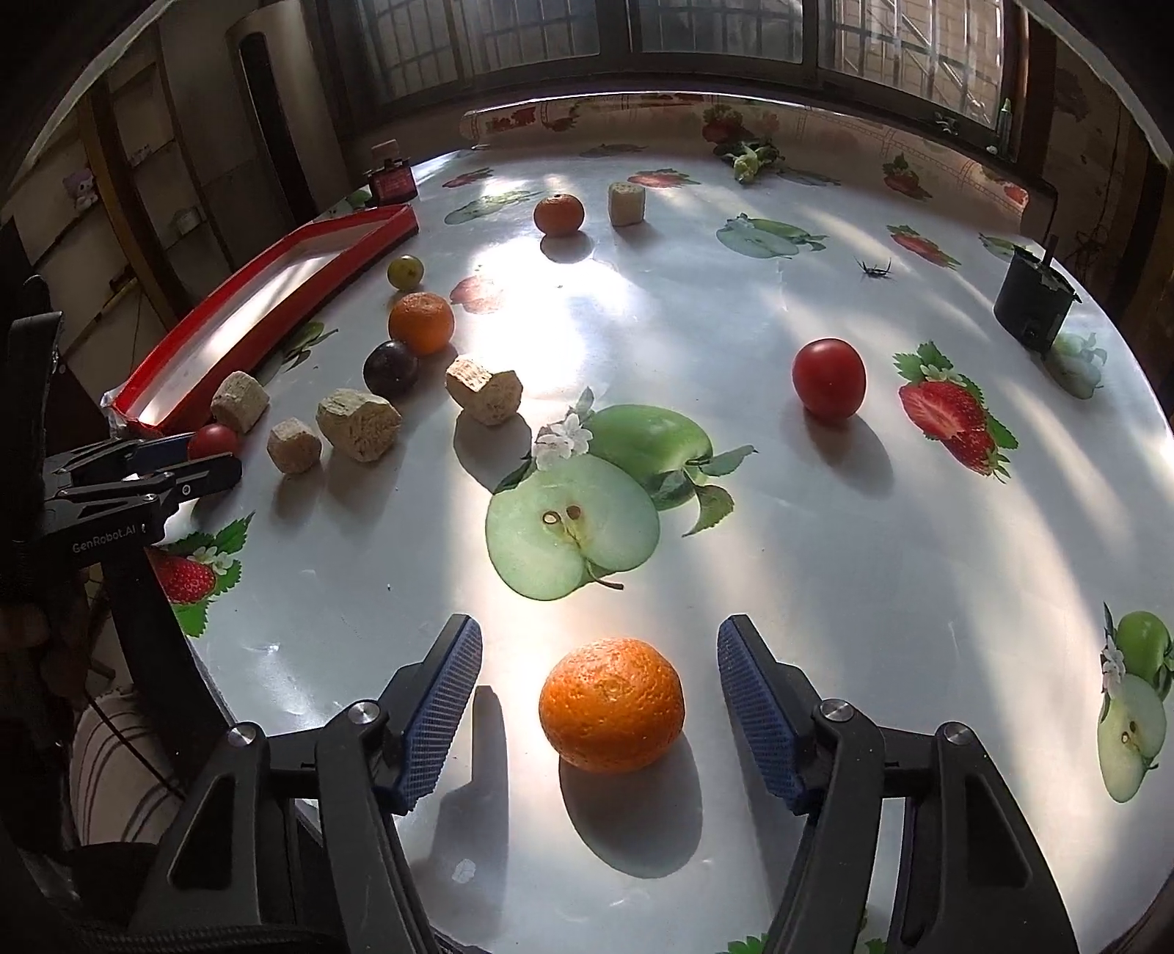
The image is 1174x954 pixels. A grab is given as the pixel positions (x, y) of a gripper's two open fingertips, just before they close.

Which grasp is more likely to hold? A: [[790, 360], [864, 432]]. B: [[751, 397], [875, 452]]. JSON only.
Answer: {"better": "A", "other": "slips"}

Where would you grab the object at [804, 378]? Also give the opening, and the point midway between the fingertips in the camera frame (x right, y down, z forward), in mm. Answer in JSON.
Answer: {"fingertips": [[765, 371], [881, 420]], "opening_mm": 54, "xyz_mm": [93, -46, 167]}

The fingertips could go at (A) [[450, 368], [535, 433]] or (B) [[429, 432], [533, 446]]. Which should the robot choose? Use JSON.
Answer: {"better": "A", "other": "slips"}

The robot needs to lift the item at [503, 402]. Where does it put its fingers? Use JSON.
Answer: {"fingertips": [[441, 462], [526, 357]]}

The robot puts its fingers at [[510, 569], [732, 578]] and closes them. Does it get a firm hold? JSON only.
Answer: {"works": false, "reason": "misses"}

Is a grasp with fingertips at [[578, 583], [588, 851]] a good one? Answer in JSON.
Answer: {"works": true}

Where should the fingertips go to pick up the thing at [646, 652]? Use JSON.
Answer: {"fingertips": [[511, 746], [713, 669]]}

